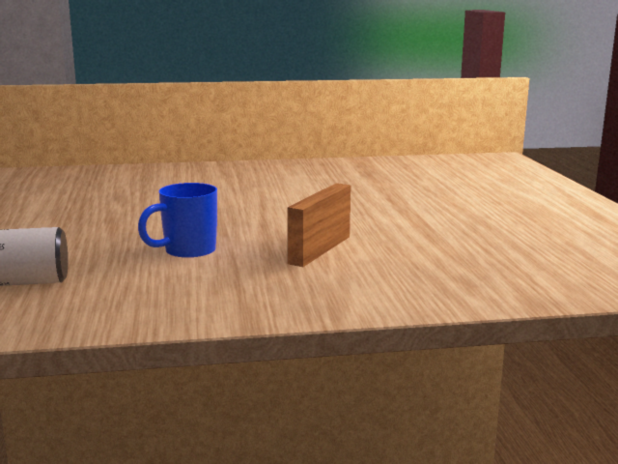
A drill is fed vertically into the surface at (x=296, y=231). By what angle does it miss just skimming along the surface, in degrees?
0°.
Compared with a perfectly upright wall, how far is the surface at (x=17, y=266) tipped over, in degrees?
0°.
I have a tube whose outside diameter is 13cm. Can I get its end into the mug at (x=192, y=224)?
Nope.
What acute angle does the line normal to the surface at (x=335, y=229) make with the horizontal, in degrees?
0°.
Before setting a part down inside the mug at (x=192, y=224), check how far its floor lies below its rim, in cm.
8cm.
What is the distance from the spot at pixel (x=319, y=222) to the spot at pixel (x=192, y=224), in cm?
16cm.
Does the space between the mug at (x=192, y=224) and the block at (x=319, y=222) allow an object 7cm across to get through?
Yep.
